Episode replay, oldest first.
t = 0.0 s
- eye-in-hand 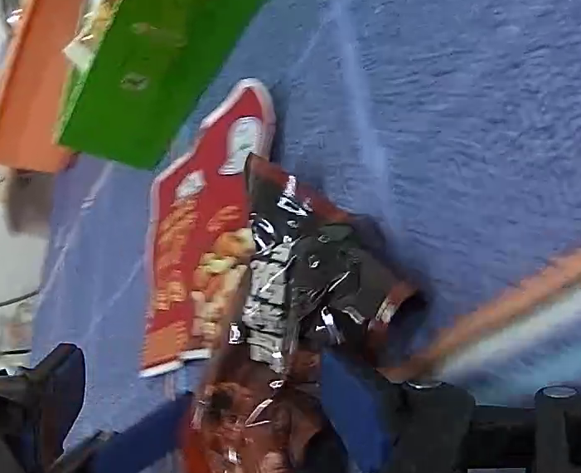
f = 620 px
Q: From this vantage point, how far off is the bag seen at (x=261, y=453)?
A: 16.5 cm
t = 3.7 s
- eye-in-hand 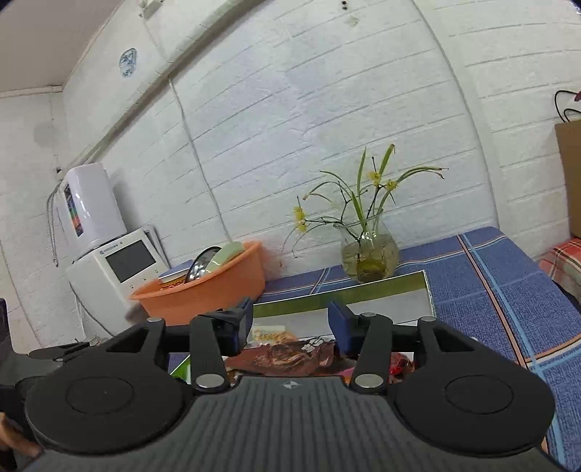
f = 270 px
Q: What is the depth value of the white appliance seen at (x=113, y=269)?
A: 68.6 cm
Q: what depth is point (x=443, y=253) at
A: 46.9 cm
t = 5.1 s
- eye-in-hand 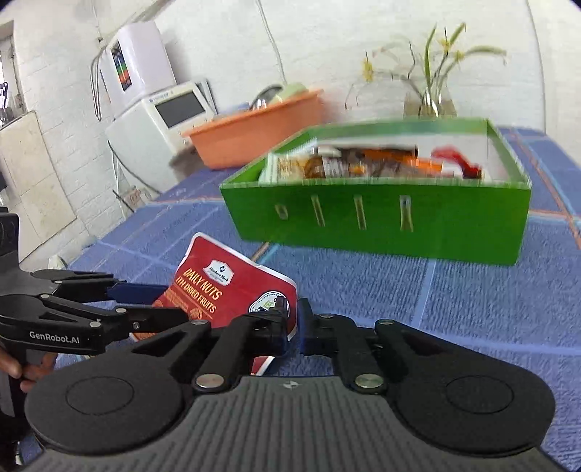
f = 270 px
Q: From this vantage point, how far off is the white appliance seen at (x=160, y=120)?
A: 68.5 cm
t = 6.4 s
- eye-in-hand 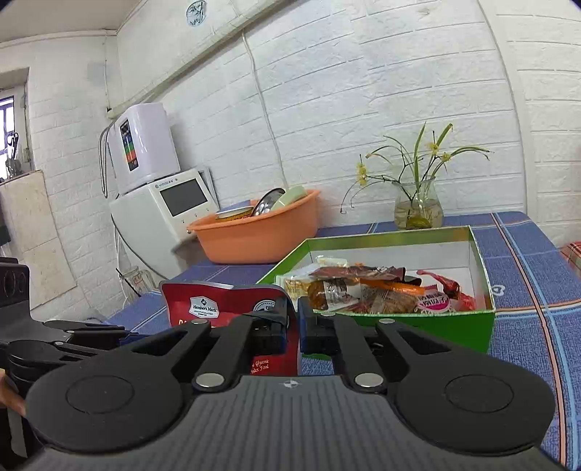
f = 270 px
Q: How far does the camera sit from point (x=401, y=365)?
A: 6.1 cm
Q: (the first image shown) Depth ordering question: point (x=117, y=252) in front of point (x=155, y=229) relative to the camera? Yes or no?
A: No
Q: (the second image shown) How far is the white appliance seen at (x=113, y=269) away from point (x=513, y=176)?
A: 107.0 cm
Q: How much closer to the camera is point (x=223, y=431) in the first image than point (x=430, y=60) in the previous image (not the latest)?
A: 26.3 cm
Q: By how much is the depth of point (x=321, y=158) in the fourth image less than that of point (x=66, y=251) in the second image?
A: 17.6 cm
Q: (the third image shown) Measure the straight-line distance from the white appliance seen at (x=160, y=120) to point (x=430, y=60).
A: 73.9 cm
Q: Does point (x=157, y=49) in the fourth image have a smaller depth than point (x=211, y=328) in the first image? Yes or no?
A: No
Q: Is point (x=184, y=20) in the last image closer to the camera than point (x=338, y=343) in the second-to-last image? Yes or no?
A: No
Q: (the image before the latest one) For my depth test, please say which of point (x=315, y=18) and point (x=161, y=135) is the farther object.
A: Point (x=161, y=135)
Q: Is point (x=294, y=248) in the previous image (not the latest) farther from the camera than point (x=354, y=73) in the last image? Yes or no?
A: No
